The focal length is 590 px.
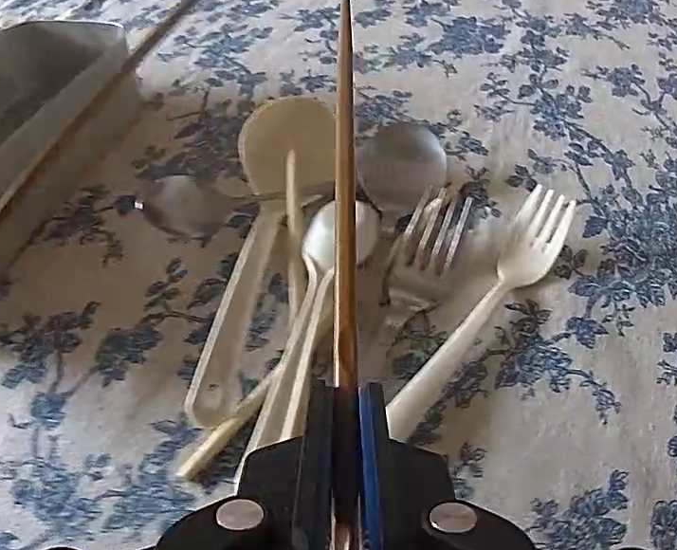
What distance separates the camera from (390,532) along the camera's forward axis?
2.82 inches

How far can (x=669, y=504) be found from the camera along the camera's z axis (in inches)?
7.06

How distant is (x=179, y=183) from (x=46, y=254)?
79 mm

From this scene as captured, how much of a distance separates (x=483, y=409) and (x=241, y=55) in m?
0.293

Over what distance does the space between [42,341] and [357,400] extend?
187 mm

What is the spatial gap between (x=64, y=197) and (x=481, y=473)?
0.251 metres

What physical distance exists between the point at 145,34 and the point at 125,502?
36.1 cm

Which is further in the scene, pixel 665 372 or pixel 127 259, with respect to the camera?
pixel 127 259

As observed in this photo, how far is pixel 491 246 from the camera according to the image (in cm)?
26.4

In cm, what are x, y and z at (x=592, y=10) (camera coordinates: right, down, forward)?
(21.6, -22.4, 42.8)

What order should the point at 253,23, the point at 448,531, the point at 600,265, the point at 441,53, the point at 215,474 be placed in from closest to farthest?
the point at 448,531, the point at 215,474, the point at 600,265, the point at 441,53, the point at 253,23

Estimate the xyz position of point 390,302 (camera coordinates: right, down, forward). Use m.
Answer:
(0.022, 0.012, 0.244)

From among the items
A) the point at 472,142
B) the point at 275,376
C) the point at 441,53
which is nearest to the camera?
the point at 275,376

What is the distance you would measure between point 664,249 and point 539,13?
256mm

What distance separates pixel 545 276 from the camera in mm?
251

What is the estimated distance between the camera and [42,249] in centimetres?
27.2

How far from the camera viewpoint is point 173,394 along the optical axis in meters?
0.220

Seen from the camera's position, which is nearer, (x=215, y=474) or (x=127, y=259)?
(x=215, y=474)

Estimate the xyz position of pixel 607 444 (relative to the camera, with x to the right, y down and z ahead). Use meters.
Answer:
(0.101, 0.065, 0.198)

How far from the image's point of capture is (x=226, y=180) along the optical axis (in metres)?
0.298

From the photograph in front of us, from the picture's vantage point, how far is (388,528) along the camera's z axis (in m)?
0.072

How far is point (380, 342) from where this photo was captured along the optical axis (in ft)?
0.761

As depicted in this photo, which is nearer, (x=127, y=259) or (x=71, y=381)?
(x=71, y=381)
